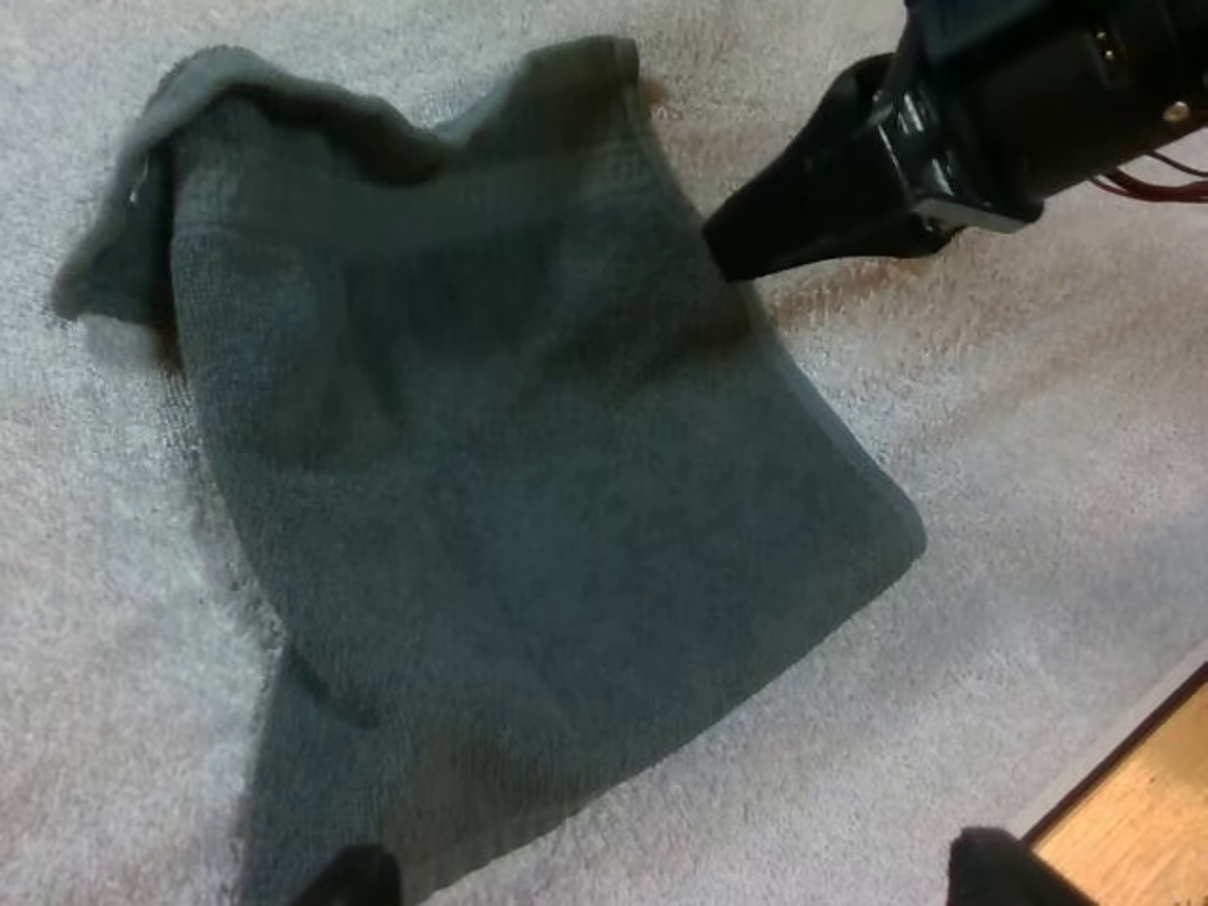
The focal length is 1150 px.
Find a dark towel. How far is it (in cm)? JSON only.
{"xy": [548, 501], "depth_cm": 38.8}
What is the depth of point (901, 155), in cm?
29.8
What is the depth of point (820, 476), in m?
0.432
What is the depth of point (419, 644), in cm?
33.6
